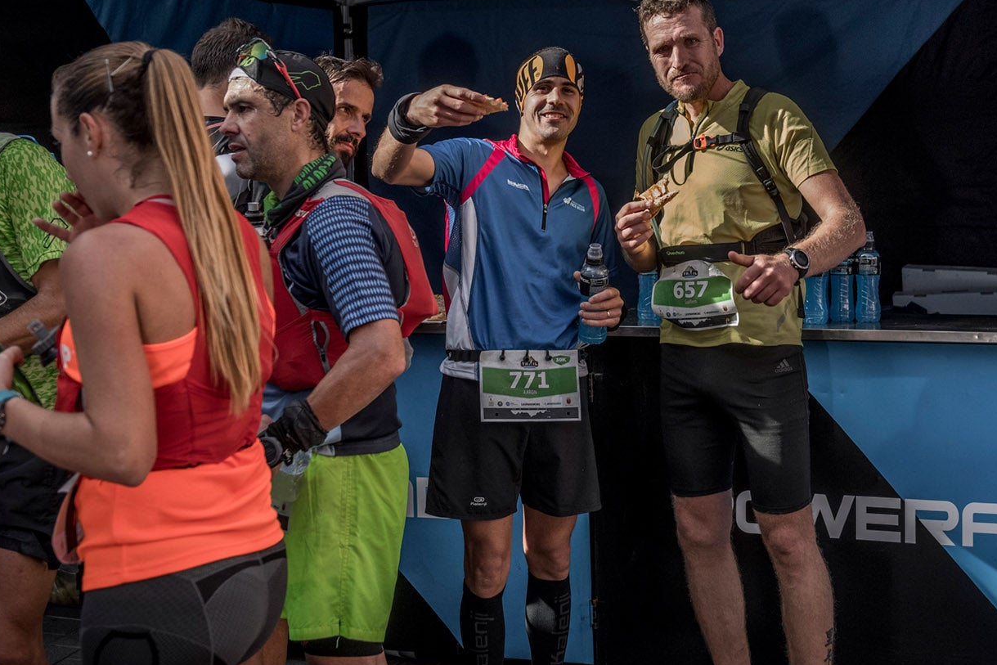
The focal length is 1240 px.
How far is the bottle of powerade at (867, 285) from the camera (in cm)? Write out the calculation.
Edge pixels: (868, 231), (867, 328)
Actual size ≈ 33.5 cm
Apparent size = sqrt((868 - 867)^2 + (328 - 231)^2) = 97 px
Distance = focal length * actual size / apparent size = 1240 * 33.5 / 97 = 428.2 cm
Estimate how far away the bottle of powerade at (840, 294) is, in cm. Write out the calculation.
Edge pixels: (842, 261), (841, 326)
Actual size ≈ 22.6 cm
Apparent size = sqrt((842 - 841)^2 + (326 - 261)^2) = 65 px
Distance = focal length * actual size / apparent size = 1240 * 22.6 / 65 = 431.1 cm
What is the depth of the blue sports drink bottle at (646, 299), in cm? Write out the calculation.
Edge pixels: (646, 272), (650, 326)
Actual size ≈ 19.5 cm
Apparent size = sqrt((650 - 646)^2 + (326 - 272)^2) = 54 px
Distance = focal length * actual size / apparent size = 1240 * 19.5 / 54 = 447.8 cm
